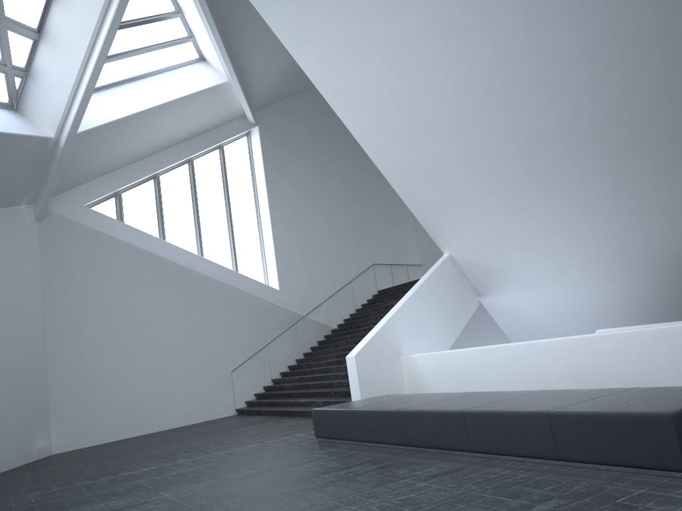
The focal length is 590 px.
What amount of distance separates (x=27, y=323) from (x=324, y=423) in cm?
829

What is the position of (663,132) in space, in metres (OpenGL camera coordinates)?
(4.90, 1.88, -8.97)

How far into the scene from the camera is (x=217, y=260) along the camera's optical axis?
62.3ft

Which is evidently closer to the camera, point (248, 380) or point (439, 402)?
point (439, 402)

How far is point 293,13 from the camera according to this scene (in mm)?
11555

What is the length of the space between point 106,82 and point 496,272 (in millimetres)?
11497

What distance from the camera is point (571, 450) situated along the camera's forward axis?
17.1ft

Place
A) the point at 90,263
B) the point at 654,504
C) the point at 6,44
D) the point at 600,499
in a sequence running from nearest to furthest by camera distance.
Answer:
the point at 654,504
the point at 600,499
the point at 6,44
the point at 90,263

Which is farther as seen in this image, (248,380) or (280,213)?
(280,213)

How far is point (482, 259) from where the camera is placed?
52.9 ft

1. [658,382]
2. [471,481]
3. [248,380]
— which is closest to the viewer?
[471,481]

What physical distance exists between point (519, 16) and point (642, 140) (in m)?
2.83

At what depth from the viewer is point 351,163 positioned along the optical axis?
24.2 m

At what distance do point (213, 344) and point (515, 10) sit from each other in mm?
12542

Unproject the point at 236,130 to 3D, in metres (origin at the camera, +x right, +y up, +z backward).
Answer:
(-3.54, 4.22, -19.96)

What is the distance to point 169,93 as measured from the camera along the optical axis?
16178 mm

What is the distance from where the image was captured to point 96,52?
1204cm

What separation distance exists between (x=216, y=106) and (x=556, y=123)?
11342mm

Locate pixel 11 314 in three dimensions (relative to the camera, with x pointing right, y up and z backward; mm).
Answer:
(-7149, -1279, -12820)

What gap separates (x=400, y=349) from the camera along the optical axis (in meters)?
13.6

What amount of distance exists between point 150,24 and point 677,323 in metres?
13.4

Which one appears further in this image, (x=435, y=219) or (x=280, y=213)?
(x=280, y=213)

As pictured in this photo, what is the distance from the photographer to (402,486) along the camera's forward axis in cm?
579
